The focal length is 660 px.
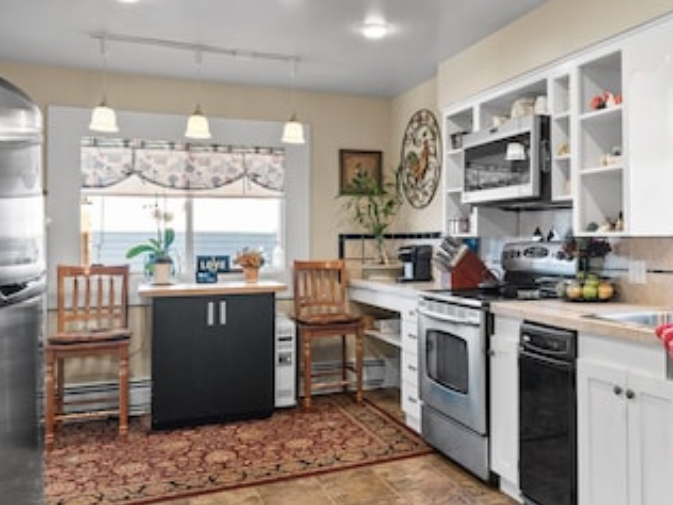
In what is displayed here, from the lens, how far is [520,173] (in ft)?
11.3

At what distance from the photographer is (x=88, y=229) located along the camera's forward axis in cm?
517

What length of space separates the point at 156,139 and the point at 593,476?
13.3 ft

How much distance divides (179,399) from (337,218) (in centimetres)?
196

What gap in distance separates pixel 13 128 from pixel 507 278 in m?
2.78

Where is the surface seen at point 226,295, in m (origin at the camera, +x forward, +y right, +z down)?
(4.71, -0.72, 0.29)

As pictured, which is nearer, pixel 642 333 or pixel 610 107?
pixel 642 333

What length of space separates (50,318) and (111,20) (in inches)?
86.4

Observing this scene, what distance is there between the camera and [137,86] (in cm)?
527

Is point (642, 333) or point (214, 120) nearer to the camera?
point (642, 333)

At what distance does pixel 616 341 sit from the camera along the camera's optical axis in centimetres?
227

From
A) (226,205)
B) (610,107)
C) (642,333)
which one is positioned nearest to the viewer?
(642,333)

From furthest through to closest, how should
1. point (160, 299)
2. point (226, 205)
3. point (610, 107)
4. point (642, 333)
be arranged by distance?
1. point (226, 205)
2. point (160, 299)
3. point (610, 107)
4. point (642, 333)

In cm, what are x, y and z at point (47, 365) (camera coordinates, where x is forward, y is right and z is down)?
(461, -180, 72)

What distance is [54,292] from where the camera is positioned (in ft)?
16.6

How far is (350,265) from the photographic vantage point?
5.66m

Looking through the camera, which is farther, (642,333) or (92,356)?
(92,356)

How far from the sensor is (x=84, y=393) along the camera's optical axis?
5.02 meters

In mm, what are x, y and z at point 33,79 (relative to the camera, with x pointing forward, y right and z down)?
(5047, -2069, -1208)

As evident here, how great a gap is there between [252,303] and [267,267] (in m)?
0.82

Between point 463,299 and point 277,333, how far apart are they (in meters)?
1.91

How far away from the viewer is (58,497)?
341 centimetres

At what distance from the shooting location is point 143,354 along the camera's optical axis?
17.0 ft
